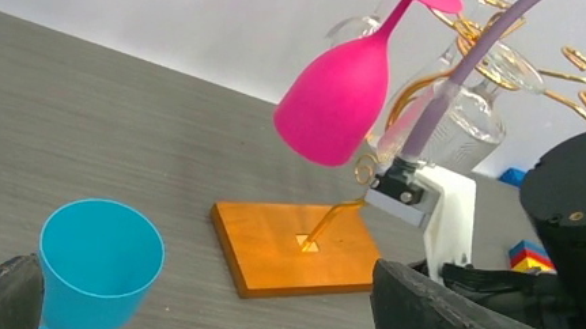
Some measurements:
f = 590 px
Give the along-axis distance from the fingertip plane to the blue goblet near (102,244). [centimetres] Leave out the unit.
17.2
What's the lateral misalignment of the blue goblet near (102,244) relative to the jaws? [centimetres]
left by 8.0
